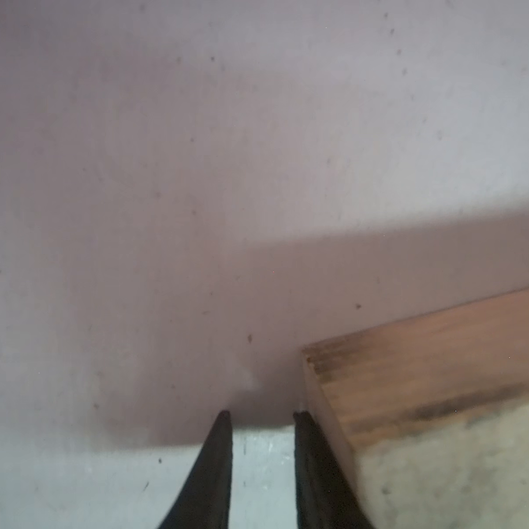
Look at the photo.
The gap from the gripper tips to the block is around 7 cm.
